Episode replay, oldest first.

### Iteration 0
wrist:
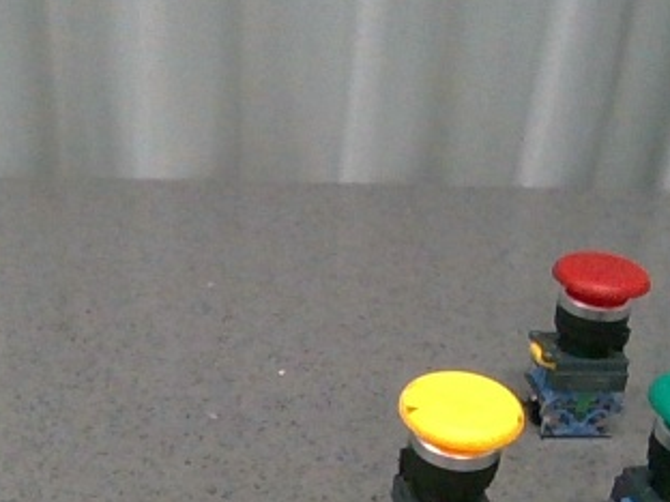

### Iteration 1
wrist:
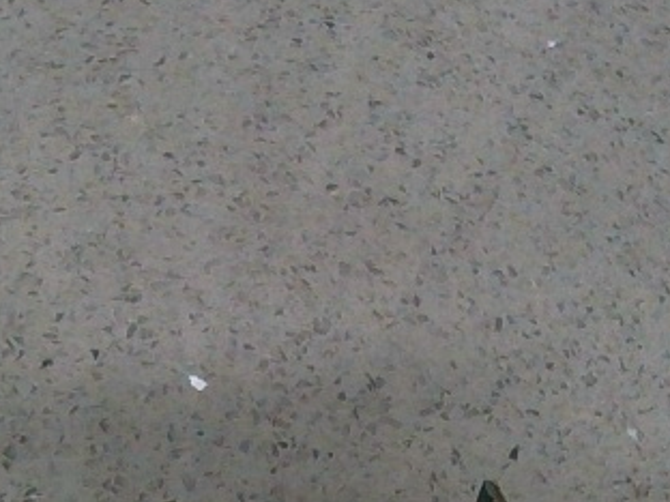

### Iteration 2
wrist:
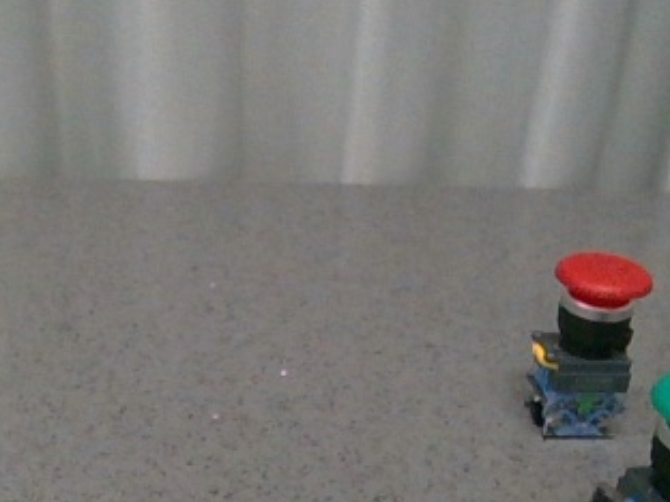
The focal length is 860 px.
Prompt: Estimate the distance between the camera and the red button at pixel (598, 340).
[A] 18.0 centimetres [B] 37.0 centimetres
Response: B

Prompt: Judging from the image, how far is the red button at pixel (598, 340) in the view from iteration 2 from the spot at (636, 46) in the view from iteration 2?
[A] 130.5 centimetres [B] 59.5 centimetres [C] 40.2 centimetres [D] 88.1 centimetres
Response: C

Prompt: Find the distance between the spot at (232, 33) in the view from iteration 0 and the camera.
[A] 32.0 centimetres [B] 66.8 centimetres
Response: B

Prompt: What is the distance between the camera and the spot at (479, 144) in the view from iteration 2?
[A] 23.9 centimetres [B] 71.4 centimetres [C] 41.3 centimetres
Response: B

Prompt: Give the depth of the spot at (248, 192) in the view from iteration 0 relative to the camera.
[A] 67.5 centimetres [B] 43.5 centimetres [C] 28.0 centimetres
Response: A

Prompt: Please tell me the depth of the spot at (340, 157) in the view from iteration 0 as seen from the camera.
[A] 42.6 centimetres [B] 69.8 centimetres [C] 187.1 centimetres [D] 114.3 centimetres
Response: B

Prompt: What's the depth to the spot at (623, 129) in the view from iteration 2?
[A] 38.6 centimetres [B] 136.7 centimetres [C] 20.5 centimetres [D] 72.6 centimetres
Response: D

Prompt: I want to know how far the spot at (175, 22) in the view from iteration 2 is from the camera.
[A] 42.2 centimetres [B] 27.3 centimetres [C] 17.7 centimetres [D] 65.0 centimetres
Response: D

